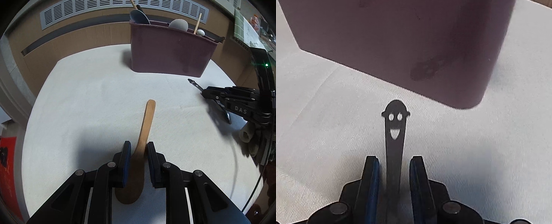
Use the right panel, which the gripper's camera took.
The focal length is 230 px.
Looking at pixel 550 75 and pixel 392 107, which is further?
pixel 550 75

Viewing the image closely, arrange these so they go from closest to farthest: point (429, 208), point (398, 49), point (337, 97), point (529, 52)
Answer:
1. point (429, 208)
2. point (398, 49)
3. point (337, 97)
4. point (529, 52)

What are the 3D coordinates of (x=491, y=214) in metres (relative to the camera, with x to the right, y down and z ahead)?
(0.043, 0.056, 0.113)

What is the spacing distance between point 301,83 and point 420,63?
0.323 ft

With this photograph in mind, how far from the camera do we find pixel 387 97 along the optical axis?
16.1cm

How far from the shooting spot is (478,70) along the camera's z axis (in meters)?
0.125

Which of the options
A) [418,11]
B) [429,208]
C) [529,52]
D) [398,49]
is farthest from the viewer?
[529,52]

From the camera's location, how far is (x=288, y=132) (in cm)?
14.2

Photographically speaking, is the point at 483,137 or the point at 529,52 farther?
the point at 529,52

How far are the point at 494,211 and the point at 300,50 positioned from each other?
206 mm

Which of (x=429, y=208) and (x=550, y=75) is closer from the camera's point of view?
(x=429, y=208)

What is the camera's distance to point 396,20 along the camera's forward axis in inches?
4.67

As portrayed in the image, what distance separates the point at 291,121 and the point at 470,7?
0.135m

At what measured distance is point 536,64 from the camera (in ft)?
0.601

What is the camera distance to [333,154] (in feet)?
0.439

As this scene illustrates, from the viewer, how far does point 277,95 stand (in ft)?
0.530

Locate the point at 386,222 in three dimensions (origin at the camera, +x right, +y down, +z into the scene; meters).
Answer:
(-0.013, 0.057, 0.109)

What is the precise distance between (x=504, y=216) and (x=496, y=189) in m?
0.017

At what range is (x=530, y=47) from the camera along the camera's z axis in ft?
0.645

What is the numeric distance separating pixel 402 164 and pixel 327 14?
0.362 feet

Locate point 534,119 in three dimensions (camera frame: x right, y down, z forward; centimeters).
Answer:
(8.6, 0.6, 15.0)

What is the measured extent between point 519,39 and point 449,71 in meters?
0.120

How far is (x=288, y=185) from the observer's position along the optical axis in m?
0.120
